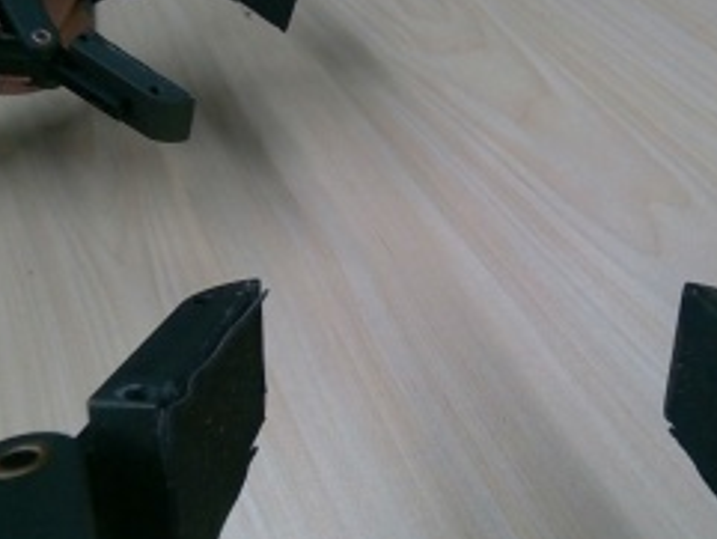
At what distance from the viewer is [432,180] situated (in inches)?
9.95

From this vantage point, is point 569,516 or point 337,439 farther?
point 337,439

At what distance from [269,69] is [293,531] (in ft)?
0.728

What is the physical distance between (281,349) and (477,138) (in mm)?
114

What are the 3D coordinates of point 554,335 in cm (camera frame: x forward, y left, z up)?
(20.1, -6.3, -2.1)

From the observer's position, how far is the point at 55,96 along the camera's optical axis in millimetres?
368

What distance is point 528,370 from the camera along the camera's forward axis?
197mm

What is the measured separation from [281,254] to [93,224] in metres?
0.098

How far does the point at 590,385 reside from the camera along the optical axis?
0.618ft

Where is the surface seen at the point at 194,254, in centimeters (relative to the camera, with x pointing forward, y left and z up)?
(26.8, 6.6, 0.6)

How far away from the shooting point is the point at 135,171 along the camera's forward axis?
1.017ft

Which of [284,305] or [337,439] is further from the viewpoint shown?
[284,305]

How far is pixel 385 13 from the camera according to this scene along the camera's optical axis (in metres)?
0.323

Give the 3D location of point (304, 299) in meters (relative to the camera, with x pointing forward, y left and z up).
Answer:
(0.238, 0.019, -0.011)

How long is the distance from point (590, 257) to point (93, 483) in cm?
18.0

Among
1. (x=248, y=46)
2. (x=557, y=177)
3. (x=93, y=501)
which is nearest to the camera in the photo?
(x=93, y=501)

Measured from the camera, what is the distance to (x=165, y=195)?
11.57 inches

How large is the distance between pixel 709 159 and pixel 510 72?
92 mm

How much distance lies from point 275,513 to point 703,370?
14.3 cm

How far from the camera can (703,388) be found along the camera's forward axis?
0.090 meters

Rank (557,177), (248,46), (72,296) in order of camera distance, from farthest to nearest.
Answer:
(248,46) > (72,296) > (557,177)

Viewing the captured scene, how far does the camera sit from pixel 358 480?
0.194 meters

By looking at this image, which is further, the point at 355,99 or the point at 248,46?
the point at 248,46
